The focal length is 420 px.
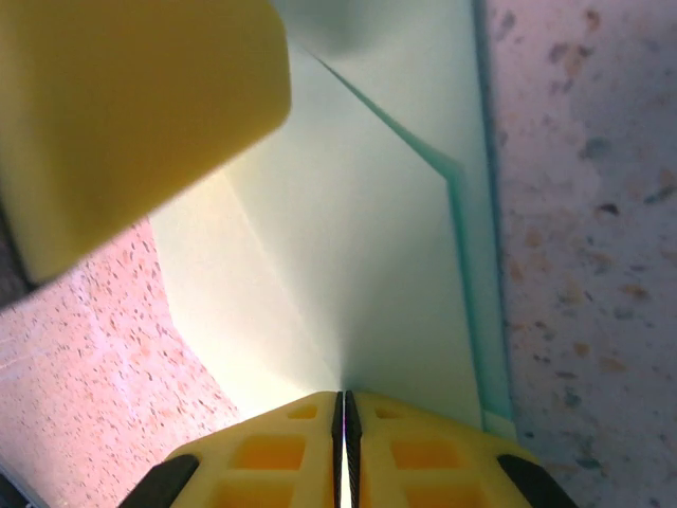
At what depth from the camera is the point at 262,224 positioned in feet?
0.31

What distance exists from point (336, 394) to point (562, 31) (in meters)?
0.07

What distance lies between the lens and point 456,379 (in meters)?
0.08

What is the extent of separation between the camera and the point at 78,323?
0.18 metres

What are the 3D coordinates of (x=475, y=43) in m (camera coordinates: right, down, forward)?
(0.019, -0.031, 0.059)

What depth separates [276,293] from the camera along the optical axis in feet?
0.32

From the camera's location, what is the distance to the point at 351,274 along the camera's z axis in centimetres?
8.4

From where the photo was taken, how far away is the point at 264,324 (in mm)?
105

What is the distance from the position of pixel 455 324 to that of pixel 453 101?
1.48 inches

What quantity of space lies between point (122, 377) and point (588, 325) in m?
0.17

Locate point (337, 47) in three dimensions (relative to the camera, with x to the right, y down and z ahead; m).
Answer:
(0.000, -0.036, 0.071)

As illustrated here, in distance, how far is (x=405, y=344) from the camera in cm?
8.2

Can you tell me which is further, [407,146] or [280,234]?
[280,234]

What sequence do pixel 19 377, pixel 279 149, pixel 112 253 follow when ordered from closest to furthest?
pixel 279 149 → pixel 112 253 → pixel 19 377

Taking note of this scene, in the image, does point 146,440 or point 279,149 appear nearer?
point 279,149

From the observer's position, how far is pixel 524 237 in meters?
0.06

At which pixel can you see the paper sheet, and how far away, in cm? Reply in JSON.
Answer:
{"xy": [360, 265], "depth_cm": 8.2}

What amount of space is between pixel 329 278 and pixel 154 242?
2.51 inches
